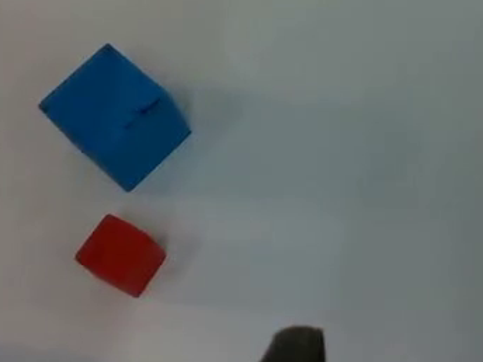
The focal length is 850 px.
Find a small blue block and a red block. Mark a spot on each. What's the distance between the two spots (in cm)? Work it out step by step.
Small blue block: pixel (117, 115), depth ≈ 44.0 cm
Red block: pixel (117, 253), depth ≈ 43.1 cm
Offset in the image plane ≈ 7.0 cm
Depth offset = 44.0 - 43.1 = 0.9 cm
Straight-line distance = √(offset in the image plane² + depth offset²) = √(7.0² + 0.9²) = 7.1 cm
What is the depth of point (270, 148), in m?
0.483
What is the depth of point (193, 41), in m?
0.517
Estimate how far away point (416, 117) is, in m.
0.484
